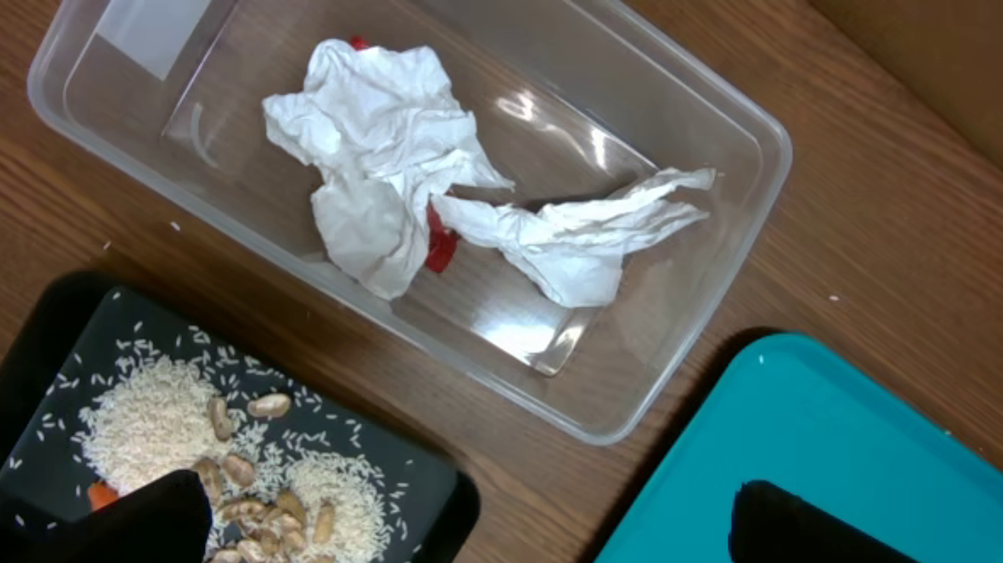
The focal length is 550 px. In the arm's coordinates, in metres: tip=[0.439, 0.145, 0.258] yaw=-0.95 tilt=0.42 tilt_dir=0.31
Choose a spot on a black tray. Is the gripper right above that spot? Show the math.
Black tray: at (38, 490)
Where the gripper would land: (418, 344)
Error right in the image ≈ -0.228 m
Error up in the image ≈ -0.092 m
Image right, in the arm's axes = (cos(yaw), sin(yaw)) = (cos(-0.95), sin(-0.95)) = (0.582, -0.813)
Image up, in the arm's axes = (-sin(yaw), cos(yaw)) = (0.813, 0.582)
Move = error right · image right + error up · image up = -0.228 · (0.582, -0.813) + (-0.092) · (0.813, 0.582) = (-0.207, 0.132) m
Target = tip + move = (0.439, 0.145) + (-0.207, 0.132) = (0.232, 0.277) m
Length of the move = √((-0.207)² + 0.132²) = 0.246 m
Lined up (within 0.02 m)? 0.246 ≥ 0.02, so no
